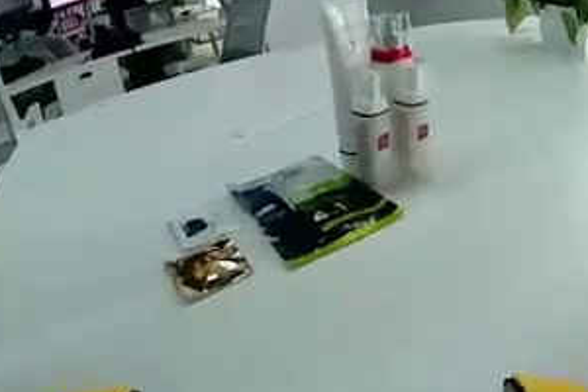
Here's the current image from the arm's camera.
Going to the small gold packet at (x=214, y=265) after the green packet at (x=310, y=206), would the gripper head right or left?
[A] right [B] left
B
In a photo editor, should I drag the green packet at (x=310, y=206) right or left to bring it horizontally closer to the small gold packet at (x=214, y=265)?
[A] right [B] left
B
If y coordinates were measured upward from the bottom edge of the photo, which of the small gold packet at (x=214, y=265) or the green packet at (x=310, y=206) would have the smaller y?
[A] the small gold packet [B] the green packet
A
